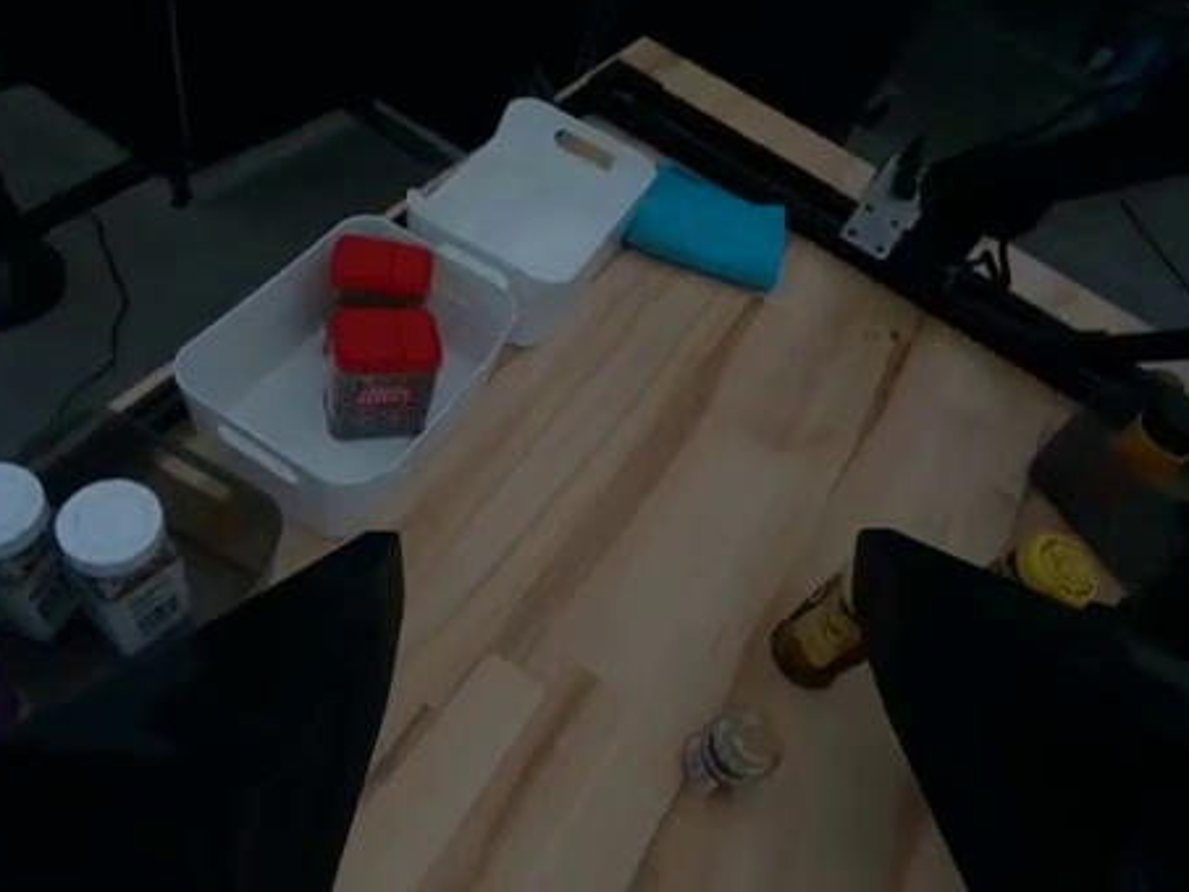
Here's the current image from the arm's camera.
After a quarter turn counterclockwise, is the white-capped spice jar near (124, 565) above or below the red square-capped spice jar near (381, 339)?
Below
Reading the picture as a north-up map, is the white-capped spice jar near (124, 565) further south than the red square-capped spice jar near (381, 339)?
Yes
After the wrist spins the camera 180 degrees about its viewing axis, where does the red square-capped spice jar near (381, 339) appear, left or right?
Right
